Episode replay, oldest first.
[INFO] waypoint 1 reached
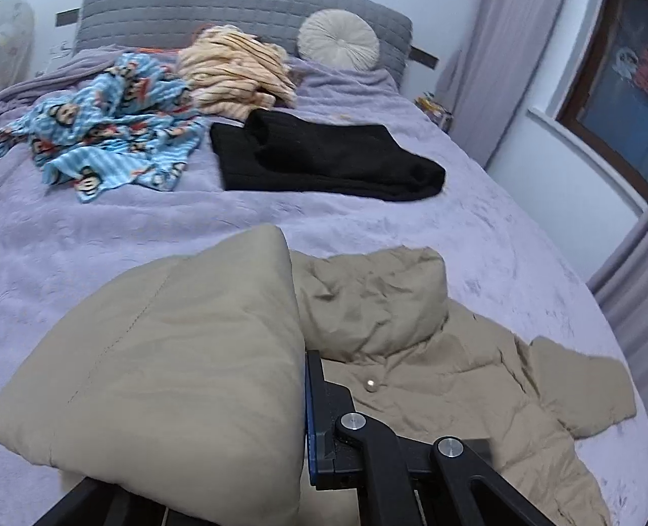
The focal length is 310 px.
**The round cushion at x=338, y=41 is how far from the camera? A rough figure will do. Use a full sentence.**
The round cushion at x=338, y=41 lies at roughly 109 cm from the camera.

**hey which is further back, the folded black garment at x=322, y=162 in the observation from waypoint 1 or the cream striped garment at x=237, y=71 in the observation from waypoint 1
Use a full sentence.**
Of the folded black garment at x=322, y=162 in the observation from waypoint 1 and the cream striped garment at x=237, y=71 in the observation from waypoint 1, the camera is farther from the cream striped garment.

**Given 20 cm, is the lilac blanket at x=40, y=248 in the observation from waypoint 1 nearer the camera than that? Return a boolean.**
False

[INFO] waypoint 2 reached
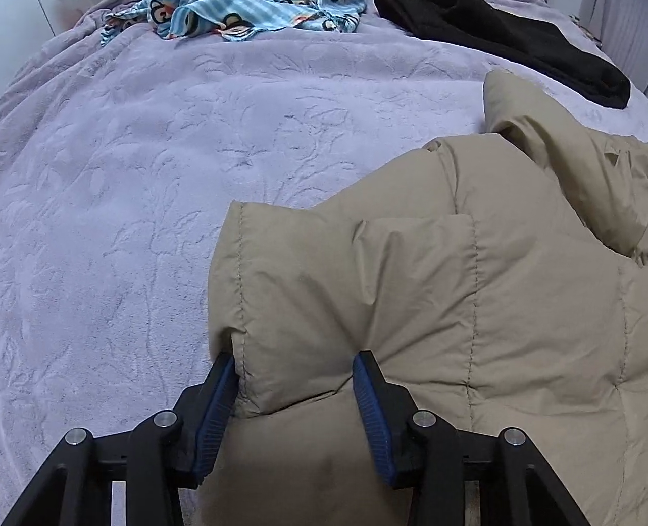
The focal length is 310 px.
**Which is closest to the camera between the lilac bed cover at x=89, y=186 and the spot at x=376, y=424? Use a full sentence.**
For the lilac bed cover at x=89, y=186 versus the spot at x=376, y=424, closer to the camera is the spot at x=376, y=424.

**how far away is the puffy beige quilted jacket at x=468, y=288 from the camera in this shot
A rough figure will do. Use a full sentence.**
From the viewpoint of this photo, the puffy beige quilted jacket at x=468, y=288 is 10 cm away.

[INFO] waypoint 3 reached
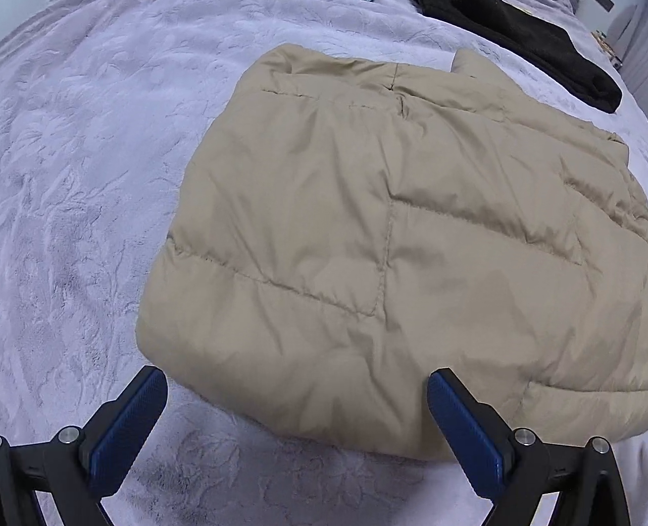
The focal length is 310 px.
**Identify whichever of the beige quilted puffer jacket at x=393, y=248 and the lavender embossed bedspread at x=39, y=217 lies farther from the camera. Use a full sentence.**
Seen from the camera, of the beige quilted puffer jacket at x=393, y=248 and the lavender embossed bedspread at x=39, y=217 the further one is the lavender embossed bedspread.

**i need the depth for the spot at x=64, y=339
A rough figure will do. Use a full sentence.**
The spot at x=64, y=339 lies at roughly 14 cm from the camera.

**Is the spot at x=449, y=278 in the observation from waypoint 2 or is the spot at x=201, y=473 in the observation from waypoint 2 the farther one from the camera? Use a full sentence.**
As for the spot at x=449, y=278 in the observation from waypoint 2 and the spot at x=201, y=473 in the observation from waypoint 2, the farther away is the spot at x=449, y=278 in the observation from waypoint 2.

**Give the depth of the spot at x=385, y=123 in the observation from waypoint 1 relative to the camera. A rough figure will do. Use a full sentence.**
The scene depth at the spot at x=385, y=123 in the observation from waypoint 1 is 91 cm.

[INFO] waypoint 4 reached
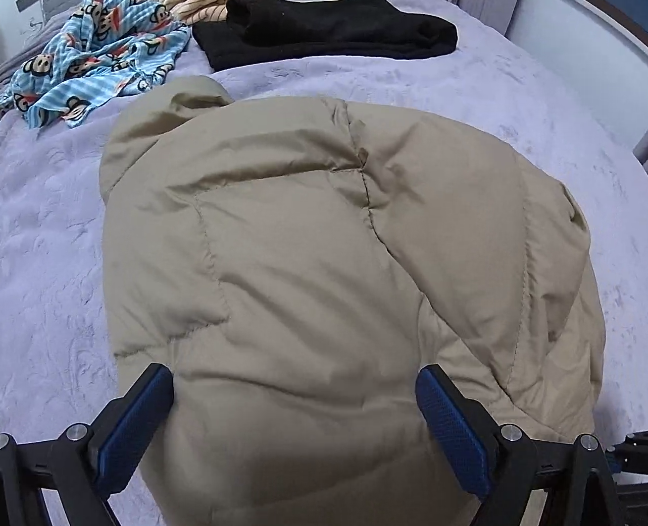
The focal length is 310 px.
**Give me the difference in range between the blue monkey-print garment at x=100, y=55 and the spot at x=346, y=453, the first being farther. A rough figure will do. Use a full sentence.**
The distance from the camera to the blue monkey-print garment at x=100, y=55 minus the distance to the spot at x=346, y=453 comes out to 27 cm.

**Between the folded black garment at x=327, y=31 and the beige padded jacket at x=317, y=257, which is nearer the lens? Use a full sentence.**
The beige padded jacket at x=317, y=257 and the folded black garment at x=327, y=31 differ in depth, and the closer of them is the beige padded jacket.

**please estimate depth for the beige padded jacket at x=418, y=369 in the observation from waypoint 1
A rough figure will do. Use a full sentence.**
Measured from the camera, the beige padded jacket at x=418, y=369 in the observation from waypoint 1 is 29 cm away.

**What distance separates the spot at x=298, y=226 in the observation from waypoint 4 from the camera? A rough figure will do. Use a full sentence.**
From the lens, the spot at x=298, y=226 in the observation from waypoint 4 is about 11 cm away.

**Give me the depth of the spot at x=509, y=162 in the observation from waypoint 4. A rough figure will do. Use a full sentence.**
The camera is separated from the spot at x=509, y=162 in the observation from waypoint 4 by 11 cm.

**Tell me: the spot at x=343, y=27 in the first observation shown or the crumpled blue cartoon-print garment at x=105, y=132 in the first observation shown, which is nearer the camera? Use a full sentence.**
Of the spot at x=343, y=27 in the first observation shown and the crumpled blue cartoon-print garment at x=105, y=132 in the first observation shown, the one in front from the camera's view is the crumpled blue cartoon-print garment at x=105, y=132 in the first observation shown.

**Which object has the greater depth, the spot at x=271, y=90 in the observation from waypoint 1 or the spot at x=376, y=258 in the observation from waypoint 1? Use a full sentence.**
In terms of distance to the camera, between the spot at x=271, y=90 in the observation from waypoint 1 and the spot at x=376, y=258 in the observation from waypoint 1 the larger belongs to the spot at x=271, y=90 in the observation from waypoint 1.

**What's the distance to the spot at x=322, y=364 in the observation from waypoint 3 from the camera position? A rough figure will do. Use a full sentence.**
Along the camera's viewing axis, the spot at x=322, y=364 in the observation from waypoint 3 is 12 cm out.

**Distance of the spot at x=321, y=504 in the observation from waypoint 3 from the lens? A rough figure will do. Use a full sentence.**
The distance between the camera and the spot at x=321, y=504 in the observation from waypoint 3 comes out to 13 cm.

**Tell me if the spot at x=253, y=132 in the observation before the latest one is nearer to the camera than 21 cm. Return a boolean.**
True

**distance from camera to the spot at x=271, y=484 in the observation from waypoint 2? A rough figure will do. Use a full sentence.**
Seen from the camera, the spot at x=271, y=484 in the observation from waypoint 2 lies at a depth of 9 cm.

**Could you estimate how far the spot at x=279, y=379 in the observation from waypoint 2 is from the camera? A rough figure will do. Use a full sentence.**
From the lens, the spot at x=279, y=379 in the observation from waypoint 2 is about 10 cm away.

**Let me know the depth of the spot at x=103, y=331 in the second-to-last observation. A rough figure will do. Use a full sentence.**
Looking through the camera, the spot at x=103, y=331 in the second-to-last observation is about 15 cm away.

